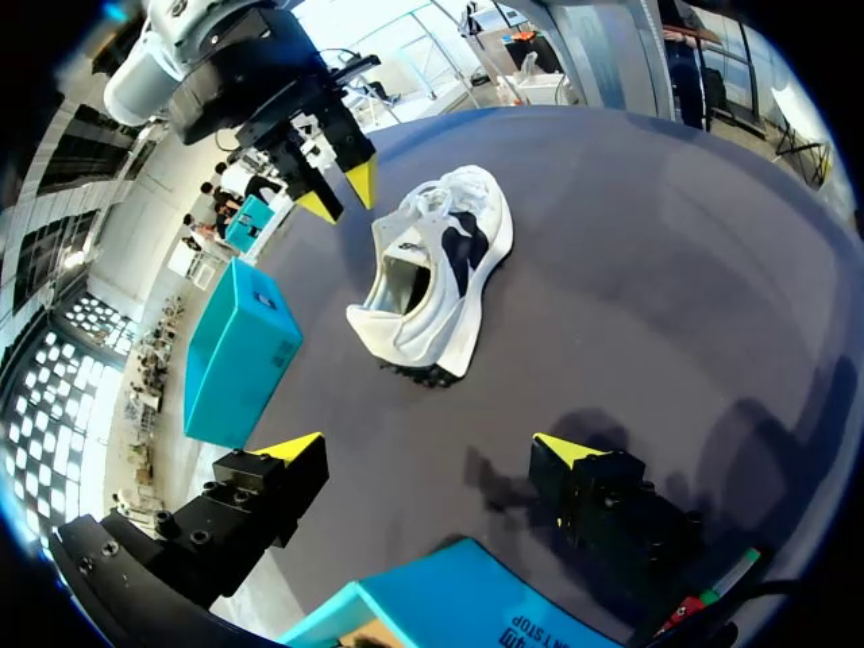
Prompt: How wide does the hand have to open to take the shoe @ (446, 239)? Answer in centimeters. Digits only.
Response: 11.7

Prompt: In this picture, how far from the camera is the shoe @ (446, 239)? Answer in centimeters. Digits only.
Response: 26.0

